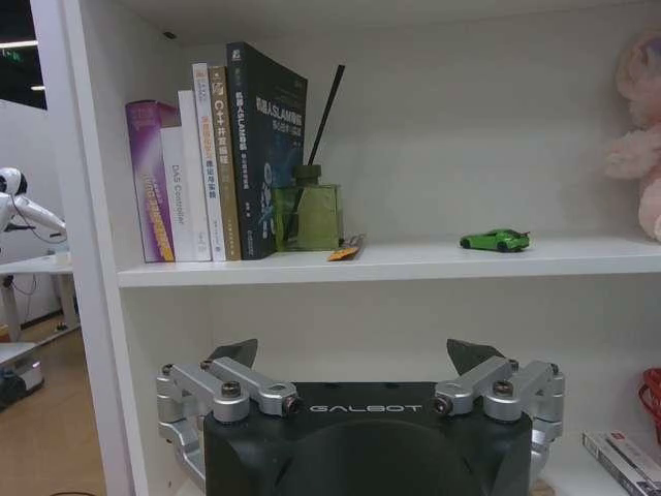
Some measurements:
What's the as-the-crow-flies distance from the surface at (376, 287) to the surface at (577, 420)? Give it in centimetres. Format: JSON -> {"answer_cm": 41.0}
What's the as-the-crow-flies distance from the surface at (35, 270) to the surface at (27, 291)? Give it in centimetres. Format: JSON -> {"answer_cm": 102.6}
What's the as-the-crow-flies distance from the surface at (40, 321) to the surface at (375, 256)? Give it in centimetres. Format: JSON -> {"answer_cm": 436.0}
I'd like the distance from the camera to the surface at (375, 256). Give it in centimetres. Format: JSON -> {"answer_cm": 48.9}
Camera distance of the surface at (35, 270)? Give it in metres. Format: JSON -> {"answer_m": 2.805}
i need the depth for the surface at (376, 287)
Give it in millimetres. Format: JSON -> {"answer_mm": 687}
